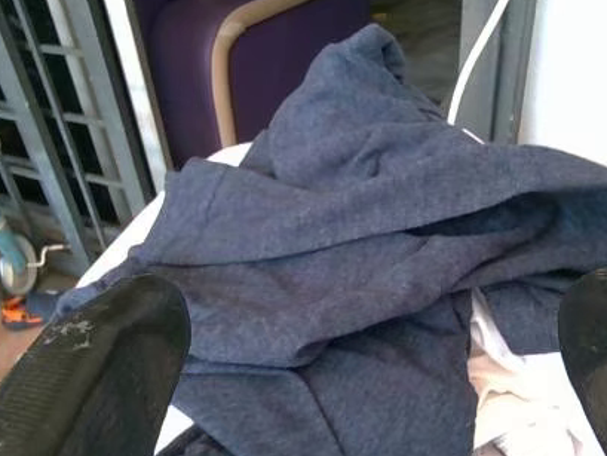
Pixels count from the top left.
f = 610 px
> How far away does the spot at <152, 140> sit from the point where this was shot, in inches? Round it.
roughly 45 in
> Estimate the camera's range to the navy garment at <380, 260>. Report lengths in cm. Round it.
roughly 20 cm
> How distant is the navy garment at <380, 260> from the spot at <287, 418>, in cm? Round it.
roughly 6 cm
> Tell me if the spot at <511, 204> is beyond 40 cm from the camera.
no
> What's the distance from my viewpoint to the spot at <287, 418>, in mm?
roughly 184 mm
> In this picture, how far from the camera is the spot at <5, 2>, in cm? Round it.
roughly 105 cm
